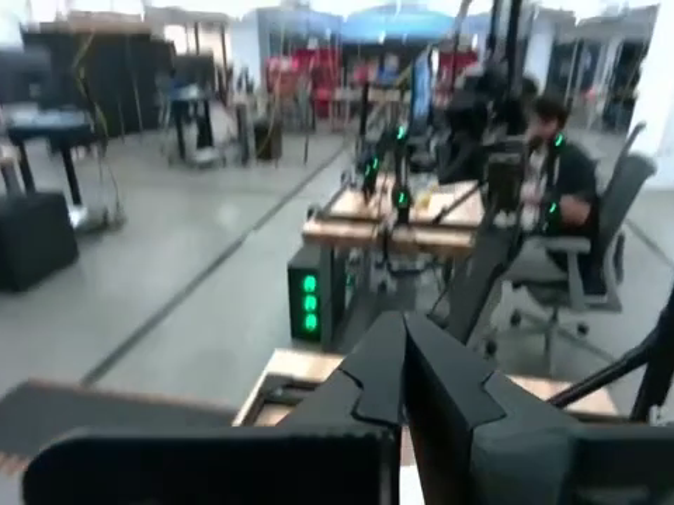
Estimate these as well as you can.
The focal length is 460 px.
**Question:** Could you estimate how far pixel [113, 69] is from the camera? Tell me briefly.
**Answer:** Roughly 5.24 m from the viewpoint.

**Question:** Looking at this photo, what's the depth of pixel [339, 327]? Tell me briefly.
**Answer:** Approximately 2.72 m.

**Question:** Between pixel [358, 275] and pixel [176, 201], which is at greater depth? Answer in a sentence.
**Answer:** My answer is pixel [176, 201].

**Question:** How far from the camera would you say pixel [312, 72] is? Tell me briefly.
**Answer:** Estimated at 5.72 m.

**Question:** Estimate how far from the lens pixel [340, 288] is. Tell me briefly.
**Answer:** Somewhere near 2.66 m.

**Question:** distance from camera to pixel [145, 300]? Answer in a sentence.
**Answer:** That's 3.15 m.

